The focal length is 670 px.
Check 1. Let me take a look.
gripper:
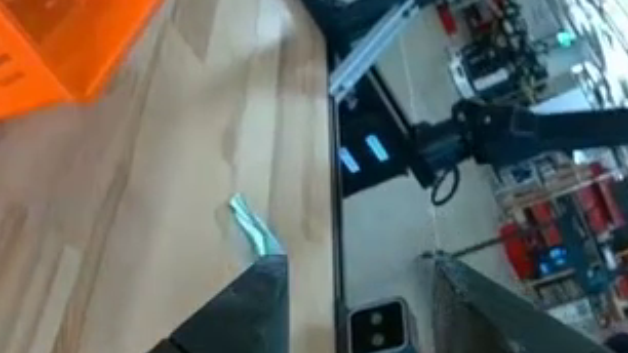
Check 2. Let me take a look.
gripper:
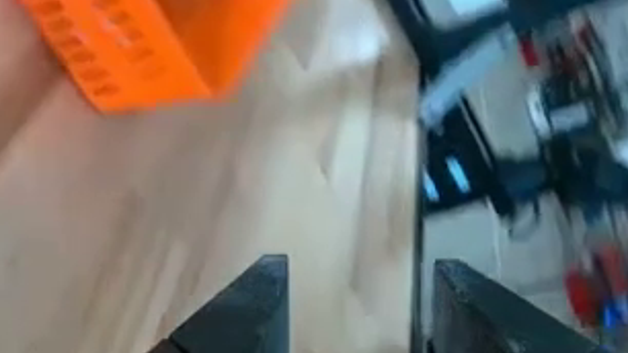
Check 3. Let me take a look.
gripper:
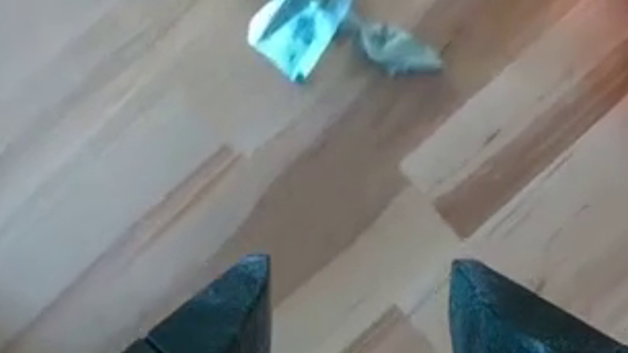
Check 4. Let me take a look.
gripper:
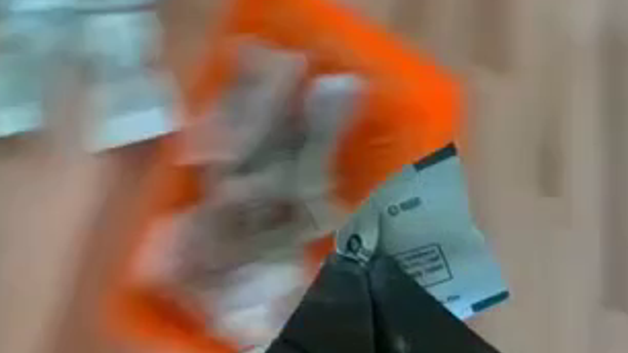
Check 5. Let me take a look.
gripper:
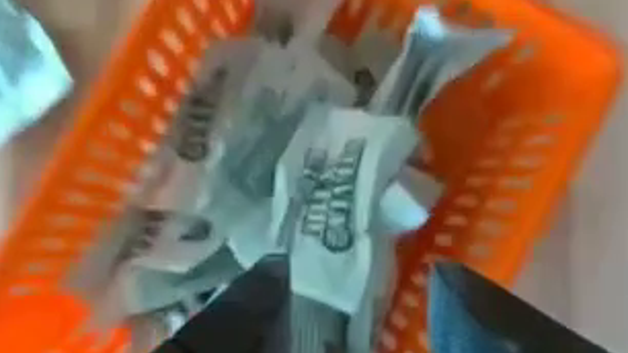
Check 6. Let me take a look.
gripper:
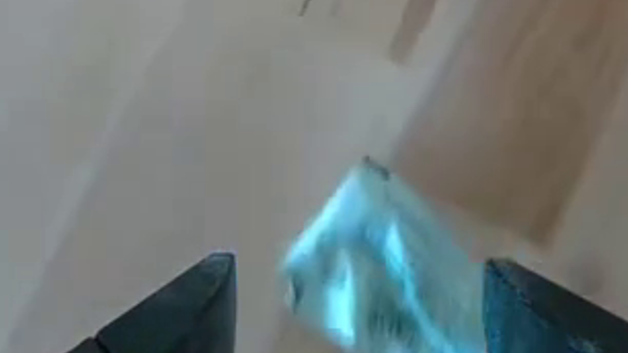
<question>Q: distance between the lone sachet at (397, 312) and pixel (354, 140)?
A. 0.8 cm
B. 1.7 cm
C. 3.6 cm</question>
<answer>C</answer>
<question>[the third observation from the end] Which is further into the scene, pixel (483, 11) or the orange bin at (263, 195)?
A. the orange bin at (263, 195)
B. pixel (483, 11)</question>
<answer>B</answer>
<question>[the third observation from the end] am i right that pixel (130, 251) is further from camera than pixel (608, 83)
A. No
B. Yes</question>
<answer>A</answer>
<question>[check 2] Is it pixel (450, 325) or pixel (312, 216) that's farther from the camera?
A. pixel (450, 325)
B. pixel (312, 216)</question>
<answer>B</answer>
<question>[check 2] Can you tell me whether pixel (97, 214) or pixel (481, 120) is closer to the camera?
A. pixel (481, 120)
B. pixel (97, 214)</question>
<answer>B</answer>
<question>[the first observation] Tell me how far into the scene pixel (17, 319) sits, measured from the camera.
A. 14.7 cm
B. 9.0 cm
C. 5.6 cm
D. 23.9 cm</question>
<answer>D</answer>
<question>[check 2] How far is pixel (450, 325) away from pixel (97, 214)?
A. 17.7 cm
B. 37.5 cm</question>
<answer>A</answer>
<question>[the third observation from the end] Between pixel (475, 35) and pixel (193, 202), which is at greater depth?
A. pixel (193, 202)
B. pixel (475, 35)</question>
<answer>B</answer>
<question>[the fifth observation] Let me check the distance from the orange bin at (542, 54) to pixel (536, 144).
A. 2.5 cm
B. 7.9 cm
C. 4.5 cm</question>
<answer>A</answer>
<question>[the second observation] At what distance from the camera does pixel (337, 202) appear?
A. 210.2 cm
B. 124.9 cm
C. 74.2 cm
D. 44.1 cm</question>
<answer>D</answer>
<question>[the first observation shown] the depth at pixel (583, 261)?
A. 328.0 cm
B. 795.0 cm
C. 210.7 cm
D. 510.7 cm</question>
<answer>A</answer>
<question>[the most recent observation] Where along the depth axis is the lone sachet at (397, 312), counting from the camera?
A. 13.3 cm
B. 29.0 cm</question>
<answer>A</answer>
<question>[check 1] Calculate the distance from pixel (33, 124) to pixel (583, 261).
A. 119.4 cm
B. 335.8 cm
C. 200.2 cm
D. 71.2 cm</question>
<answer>B</answer>
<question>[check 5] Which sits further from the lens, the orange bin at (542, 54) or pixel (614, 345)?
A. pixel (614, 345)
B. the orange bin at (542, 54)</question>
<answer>A</answer>
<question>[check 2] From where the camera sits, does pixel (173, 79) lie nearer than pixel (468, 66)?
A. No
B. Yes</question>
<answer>B</answer>
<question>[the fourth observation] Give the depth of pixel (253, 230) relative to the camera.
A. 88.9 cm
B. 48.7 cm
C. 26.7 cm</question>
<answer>C</answer>
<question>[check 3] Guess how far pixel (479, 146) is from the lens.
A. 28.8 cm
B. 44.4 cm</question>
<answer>A</answer>
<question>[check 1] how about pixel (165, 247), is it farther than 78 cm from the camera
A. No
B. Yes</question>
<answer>A</answer>
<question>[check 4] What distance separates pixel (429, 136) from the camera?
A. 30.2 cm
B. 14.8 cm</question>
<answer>A</answer>
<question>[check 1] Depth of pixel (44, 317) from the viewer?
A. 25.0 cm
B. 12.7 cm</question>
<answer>A</answer>
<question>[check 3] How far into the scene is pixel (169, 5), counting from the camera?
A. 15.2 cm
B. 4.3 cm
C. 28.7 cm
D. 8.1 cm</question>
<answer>C</answer>
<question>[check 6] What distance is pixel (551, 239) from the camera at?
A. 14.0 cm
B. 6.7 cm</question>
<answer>A</answer>
